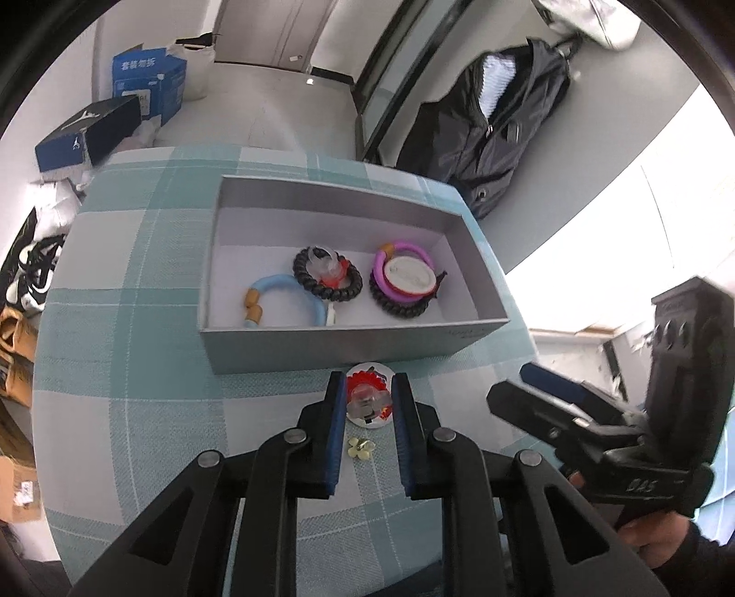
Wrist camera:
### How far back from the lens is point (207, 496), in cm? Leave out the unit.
5.0

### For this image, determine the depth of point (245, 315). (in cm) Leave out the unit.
16.6

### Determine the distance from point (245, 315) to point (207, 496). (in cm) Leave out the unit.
12.8

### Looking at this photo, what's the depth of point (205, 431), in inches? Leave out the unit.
5.0

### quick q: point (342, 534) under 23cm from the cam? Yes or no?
yes

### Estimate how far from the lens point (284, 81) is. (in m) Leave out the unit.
1.378

